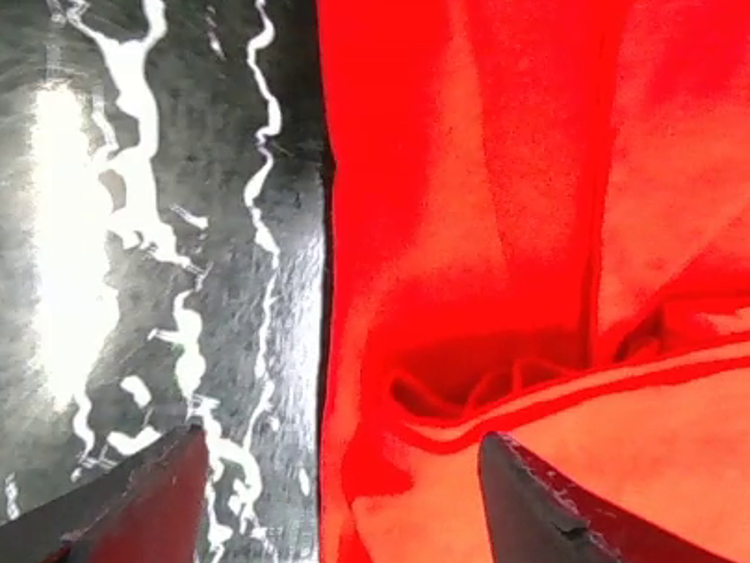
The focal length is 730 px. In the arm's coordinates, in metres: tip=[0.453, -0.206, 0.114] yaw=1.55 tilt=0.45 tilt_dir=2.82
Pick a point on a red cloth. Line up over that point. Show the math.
Red cloth: at (635, 127)
Going straight down, the gripper lands at: (306, 288)
Gap right in the picture ≈ 0.092 m
Gap up in the picture ≈ 0.052 m
Picture right, in the arm's axes = (cos(yaw), sin(yaw)) = (cos(1.55), sin(1.55)) = (0.021, 1.000)
Picture up, in the arm's axes = (-sin(yaw), cos(yaw)) = (-1.000, 0.021)
Move = gap right × picture right + gap up × picture up = 0.092 × (0.021, 1.000) + 0.052 × (-1.000, 0.021) = (-0.050, 0.093) m
Target = tip + move = (0.453, -0.206) + (-0.050, 0.093) = (0.403, -0.113) m
Distance to move = √((-0.050)² + 0.093²) = 0.106 m
Lined up to begin with (within 0.02 m)? 0.106 ≥ 0.02, so no
